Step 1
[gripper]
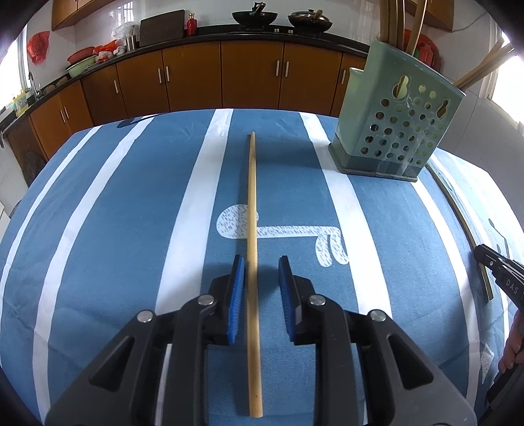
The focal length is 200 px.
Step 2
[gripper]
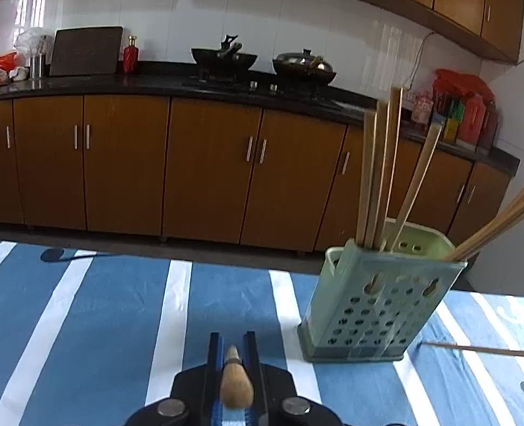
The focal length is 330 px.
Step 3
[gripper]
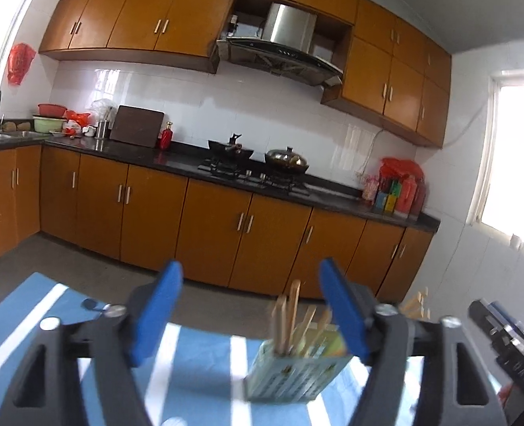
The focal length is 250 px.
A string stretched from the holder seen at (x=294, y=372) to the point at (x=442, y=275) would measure 1846 mm.
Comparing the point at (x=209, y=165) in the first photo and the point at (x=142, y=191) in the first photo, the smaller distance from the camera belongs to the point at (x=142, y=191) in the first photo.
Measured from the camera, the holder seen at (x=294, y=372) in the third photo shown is 284 mm away.
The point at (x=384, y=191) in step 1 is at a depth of 191 mm.
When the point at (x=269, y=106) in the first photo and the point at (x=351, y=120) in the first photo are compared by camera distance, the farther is the point at (x=269, y=106) in the first photo.
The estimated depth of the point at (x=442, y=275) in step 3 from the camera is 1483 mm.
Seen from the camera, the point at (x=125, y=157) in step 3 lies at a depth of 1270 mm.
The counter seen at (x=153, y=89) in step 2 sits 1236 mm from the camera.
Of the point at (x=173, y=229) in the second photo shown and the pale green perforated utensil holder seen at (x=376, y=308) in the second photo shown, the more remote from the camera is the point at (x=173, y=229) in the second photo shown.
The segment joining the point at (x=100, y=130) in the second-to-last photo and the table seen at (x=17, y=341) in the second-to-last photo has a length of 1218 mm.
